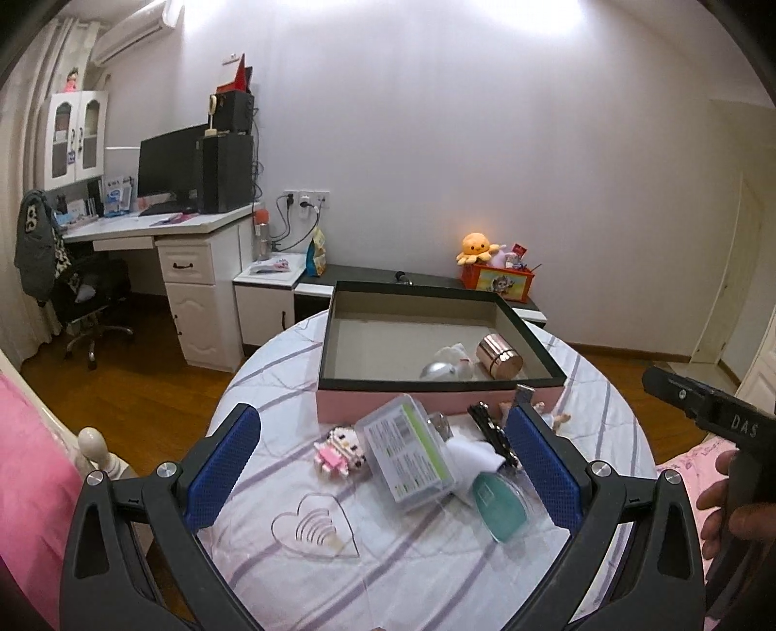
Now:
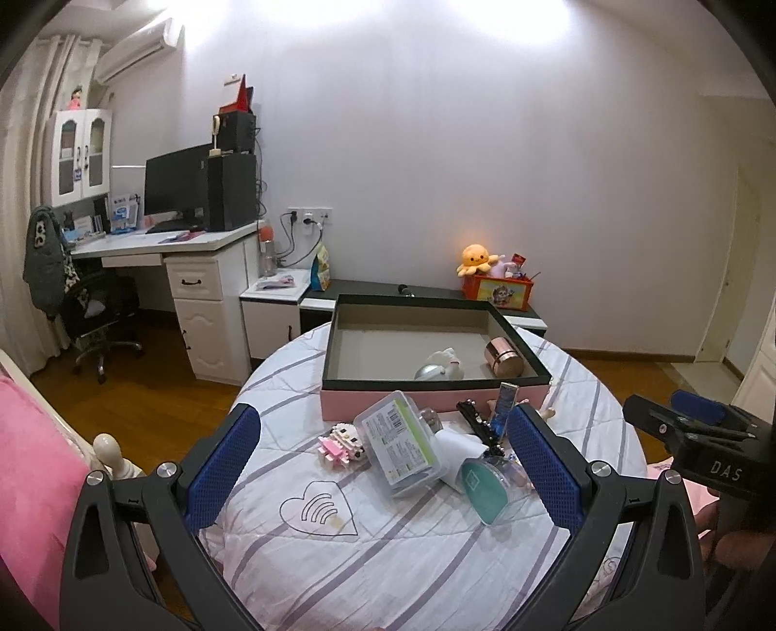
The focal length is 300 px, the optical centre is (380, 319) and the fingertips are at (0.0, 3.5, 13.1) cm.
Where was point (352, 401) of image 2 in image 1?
[352, 402]
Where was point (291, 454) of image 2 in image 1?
[284, 461]
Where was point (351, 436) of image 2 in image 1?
[351, 443]
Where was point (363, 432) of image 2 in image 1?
[365, 439]
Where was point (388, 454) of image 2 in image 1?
[394, 467]
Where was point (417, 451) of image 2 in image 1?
[427, 465]
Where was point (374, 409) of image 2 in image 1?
[378, 414]
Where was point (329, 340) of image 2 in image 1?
[326, 332]
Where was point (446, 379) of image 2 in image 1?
[456, 379]
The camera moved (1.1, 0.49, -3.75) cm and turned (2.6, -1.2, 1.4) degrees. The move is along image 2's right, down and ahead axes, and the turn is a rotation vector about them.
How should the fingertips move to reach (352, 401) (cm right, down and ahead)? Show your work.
Same point in image 1: (352, 402)
Lens distortion: small
With the camera's turn undone = (352, 402) rotated by (-2.6, 1.2, -1.4) degrees = (360, 417)
Disparity in y = 417 - 401 = 16 px
Pixels from centre = 417 - 319 = 98 px
Depth = (focal length · move down - pixels from centre · move ahead) / disparity = (300 · 0.49 - 98 · (-3.75)) / 16 = (147 - (-367.5)) / 16 = 514.5 / 16 = 32.2 cm
Right of the camera ≈ -3.1 cm
Down from the camera ≈ 9.0 cm
Offset = (right, down, depth) - fingertips = (-3.1, 9.0, 32.2) - (0.0, 3.5, 13.1) = (-3.1, 5.5, 19.1) cm
Would closing now pinch that exact spot? no
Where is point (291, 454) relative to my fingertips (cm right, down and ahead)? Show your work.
Same point in image 1: (284, 461)
Lens distortion: too large to triangulate
Depth by eye ≈ 27.1 cm
Right of the camera ≈ -9.0 cm
Down from the camera ≈ 13.6 cm
Offset = (right, down, depth) - fingertips = (-9.0, 13.6, 27.1) - (0.0, 3.5, 13.1) = (-9.0, 10.1, 14.0) cm
Would closing now pinch that exact spot? no
